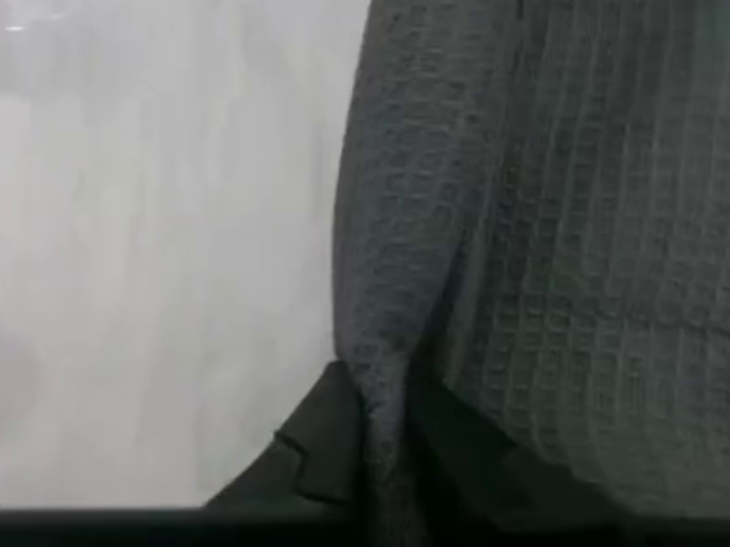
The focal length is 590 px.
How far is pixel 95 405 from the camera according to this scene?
0.111 metres

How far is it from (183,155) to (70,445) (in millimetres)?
61

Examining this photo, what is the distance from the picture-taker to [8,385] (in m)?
0.115

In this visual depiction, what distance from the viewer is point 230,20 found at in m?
0.117

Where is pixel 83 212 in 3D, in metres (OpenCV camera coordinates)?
(-0.058, -0.013, 0.117)

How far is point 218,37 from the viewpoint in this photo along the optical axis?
117 mm

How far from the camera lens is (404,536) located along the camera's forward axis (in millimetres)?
83

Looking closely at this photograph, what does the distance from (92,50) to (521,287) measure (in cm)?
10.3

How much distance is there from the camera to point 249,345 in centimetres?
10.7

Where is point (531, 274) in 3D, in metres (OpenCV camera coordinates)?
(0.034, 0.000, 0.123)

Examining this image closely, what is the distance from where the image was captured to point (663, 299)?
0.393ft

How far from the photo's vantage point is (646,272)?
121 millimetres

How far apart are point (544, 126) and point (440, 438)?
75 mm

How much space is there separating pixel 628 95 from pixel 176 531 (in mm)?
122

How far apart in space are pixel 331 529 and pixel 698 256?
0.110 meters

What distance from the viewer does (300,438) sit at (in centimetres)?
7.3

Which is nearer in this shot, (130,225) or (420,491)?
(420,491)

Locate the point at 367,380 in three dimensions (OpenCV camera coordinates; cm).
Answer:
(0.0, 1.7, 9.6)

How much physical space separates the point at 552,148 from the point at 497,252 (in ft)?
0.079

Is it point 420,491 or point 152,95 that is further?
point 152,95
